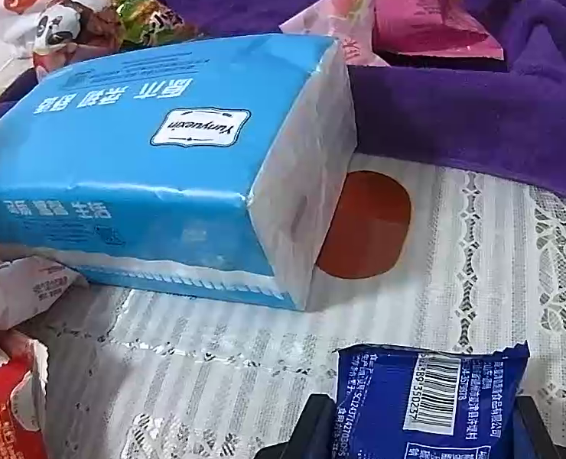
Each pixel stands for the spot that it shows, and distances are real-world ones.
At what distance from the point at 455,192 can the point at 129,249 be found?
119mm

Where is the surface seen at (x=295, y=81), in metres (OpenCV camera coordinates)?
(0.002, -0.045, 0.138)

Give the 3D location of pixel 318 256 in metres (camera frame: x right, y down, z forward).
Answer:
(0.012, 0.009, 0.165)

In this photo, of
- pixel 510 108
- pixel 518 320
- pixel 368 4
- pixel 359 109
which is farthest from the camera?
pixel 368 4

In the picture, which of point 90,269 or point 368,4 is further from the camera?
point 368,4

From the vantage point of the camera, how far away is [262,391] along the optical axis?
0.443ft

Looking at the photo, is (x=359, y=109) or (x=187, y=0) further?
(x=187, y=0)

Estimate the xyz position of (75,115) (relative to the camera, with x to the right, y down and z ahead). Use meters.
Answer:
(-0.078, -0.042, 0.157)

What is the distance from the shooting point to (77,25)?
0.245 metres

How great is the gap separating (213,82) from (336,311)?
8.3 centimetres

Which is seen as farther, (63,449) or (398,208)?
(398,208)

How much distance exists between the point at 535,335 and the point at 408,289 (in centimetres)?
4.3

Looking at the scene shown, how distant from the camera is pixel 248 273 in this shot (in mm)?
136

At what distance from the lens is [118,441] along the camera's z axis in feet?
0.443

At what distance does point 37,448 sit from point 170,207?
0.282 ft

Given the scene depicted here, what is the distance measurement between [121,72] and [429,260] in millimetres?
136

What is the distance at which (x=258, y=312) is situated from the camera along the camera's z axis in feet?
0.506

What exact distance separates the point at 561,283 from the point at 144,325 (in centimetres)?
14.4

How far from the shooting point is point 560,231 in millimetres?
147

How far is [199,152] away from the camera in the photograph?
12.4 cm

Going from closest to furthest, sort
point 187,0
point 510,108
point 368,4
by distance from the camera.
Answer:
point 510,108
point 368,4
point 187,0

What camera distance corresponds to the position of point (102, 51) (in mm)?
267

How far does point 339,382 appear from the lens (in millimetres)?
116
